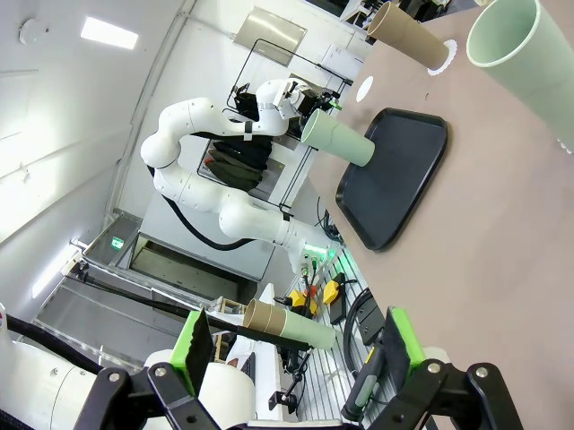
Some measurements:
* **distance camera to the spot at pixel column 243, row 118 (cm):** 402.5
* **Euclidean the spot at pixel column 519, row 80–the spot at pixel column 243, row 118 (cm):** 411.5
* **the spot at pixel column 246, row 236 depth value (cm):** 103.1
* **Euclidean the spot at pixel column 246, row 236–the spot at pixel column 566, row 198 (cm):** 89.7
